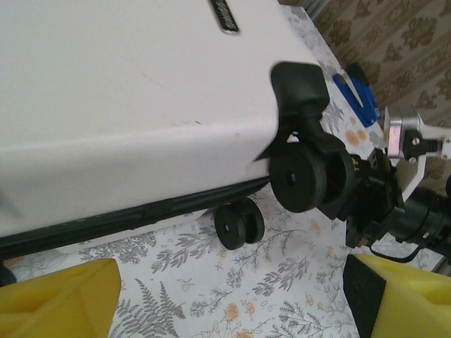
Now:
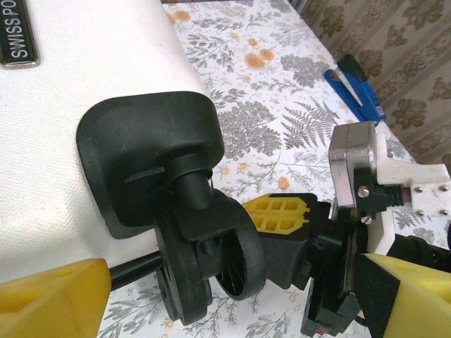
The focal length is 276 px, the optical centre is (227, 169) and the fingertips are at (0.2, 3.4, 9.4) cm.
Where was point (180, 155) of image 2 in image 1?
[306, 104]
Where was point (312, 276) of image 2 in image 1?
[353, 212]
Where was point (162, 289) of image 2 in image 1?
[222, 225]
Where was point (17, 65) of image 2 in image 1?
[230, 32]
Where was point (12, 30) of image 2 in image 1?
[222, 9]
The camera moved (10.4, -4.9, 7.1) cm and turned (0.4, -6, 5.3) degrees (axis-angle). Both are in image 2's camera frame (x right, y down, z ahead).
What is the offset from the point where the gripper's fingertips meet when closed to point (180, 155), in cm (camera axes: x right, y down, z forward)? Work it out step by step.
Same point in image 1: (306, 104)
Lens distortion: small
Corrected for the turn = (306, 104) rotated by (-0.4, 6, -5.3) degrees = (332, 95)
Disparity in x = 332 − 180 = 152 px
Pixels from centre = 332 − 227 = 105 px
Depth = (focal length × move right − pixels from centre × move ahead) ÷ disparity = (276 × 10.4 − 105 × 7.1) ÷ 152 = (2870.4 − 745.5) ÷ 152 = 2124.9 ÷ 152 = 14.0 cm
Right of the camera = (x − centre x) × depth ÷ focal length = (180 − 227) × 14.0 ÷ 276 = -2.4 cm
Down from the camera = (y − centre y) × depth ÷ focal length = (155 − 169) × 14.0 ÷ 276 = -0.7 cm
From the fingertips = (right, down, depth) − fingertips = (-2.4, -0.7, 14.0) − (0.2, 3.4, 9.4) = (-2.6, -4.1, 4.6) cm
Would closing now pinch that exact spot? no
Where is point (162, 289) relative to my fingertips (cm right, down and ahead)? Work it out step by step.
Same point in image 1: (222, 225)
Lens distortion: small
Corrected for the turn = (222, 225) rotated by (-0.4, 6, -5.3) degrees = (256, 226)
Disparity in x = 256 − 162 = 94 px
Pixels from centre = 256 − 227 = 29 px
Depth = (focal length × move right − pixels from centre × move ahead) ÷ disparity = (276 × 10.4 − 29 × 7.1) ÷ 94 = (2870.4 − 205.9) ÷ 94 = 2664.5 ÷ 94 = 28.3 cm
Right of the camera ≈ -6.8 cm
Down from the camera ≈ 12.4 cm
From the fingertips = (right, down, depth) − fingertips = (-6.8, 12.4, 28.3) − (0.2, 3.4, 9.4) = (-7.0, 9.0, 18.9) cm
Would closing now pinch that exact spot? no
